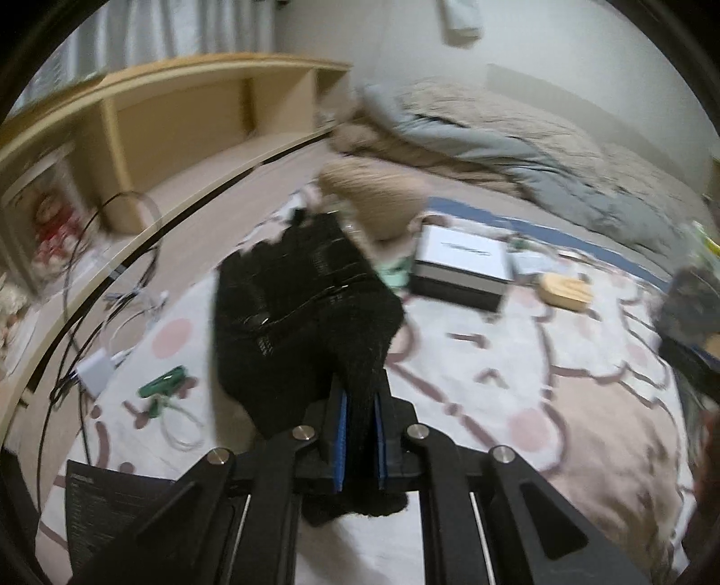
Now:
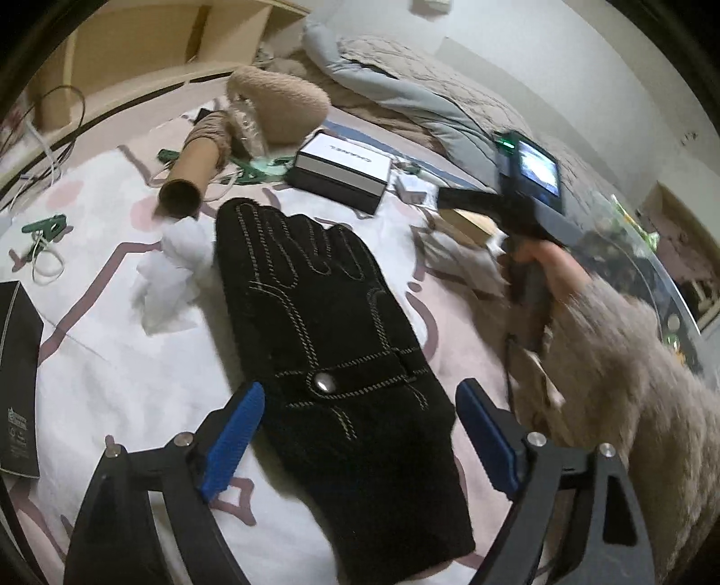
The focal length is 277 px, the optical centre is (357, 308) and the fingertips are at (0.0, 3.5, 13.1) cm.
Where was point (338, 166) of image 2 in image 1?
[460, 272]
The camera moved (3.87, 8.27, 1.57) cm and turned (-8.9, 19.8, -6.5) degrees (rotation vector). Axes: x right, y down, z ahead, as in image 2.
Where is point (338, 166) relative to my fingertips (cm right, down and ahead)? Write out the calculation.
Match in image 1: (460, 272)
Lens distortion: too large to triangulate
Depth by eye ~ 28.8 cm
Right of the camera ~ -2.2 cm
Down from the camera ~ -16.3 cm
From the fingertips = (right, down, depth) - fingertips = (-2.2, -16.3, 28.8) - (0.0, 3.5, 13.1) = (-2.2, -19.8, 15.7) cm
Would the fingertips close on that exact spot? no
